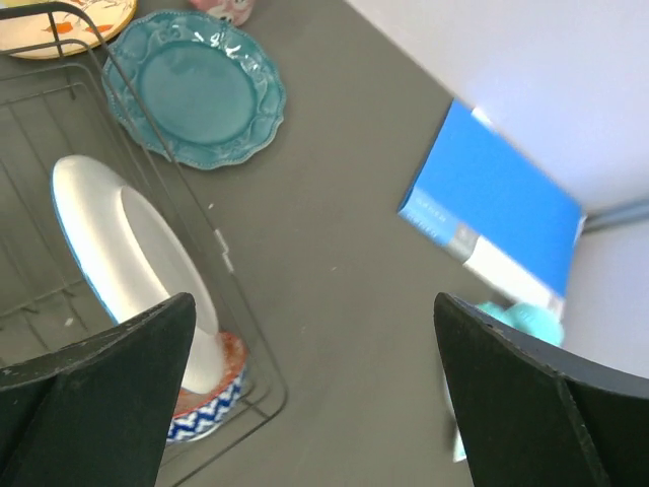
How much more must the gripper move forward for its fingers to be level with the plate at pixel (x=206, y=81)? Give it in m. 0.391 m
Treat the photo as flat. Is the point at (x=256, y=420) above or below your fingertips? below
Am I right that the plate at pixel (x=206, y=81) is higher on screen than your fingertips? yes
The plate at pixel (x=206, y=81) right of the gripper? no
